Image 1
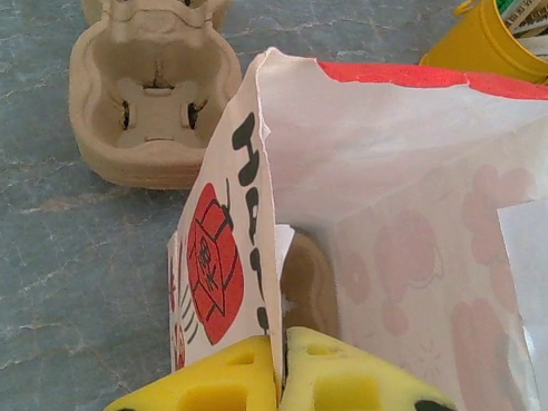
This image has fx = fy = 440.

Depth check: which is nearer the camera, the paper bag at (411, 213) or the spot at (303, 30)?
The paper bag at (411, 213).

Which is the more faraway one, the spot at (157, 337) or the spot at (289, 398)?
The spot at (157, 337).

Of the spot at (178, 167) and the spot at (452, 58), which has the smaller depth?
The spot at (178, 167).

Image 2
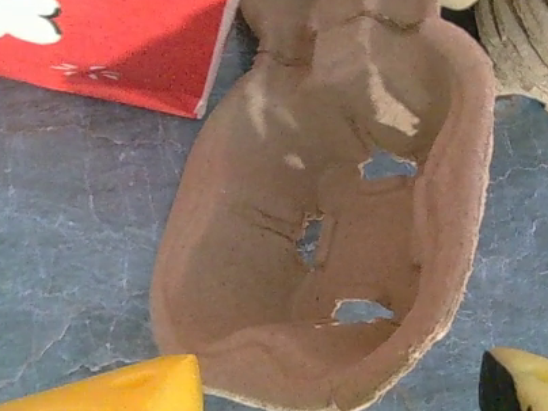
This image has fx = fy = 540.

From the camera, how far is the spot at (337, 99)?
150mm.

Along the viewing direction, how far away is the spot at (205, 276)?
150mm.

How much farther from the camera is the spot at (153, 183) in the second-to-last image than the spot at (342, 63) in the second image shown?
142mm.

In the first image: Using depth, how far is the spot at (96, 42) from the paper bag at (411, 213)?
218mm.

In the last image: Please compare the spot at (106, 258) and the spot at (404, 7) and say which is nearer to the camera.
The spot at (404, 7).

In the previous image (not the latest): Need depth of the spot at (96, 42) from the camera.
275mm.

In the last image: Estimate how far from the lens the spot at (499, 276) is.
208mm.

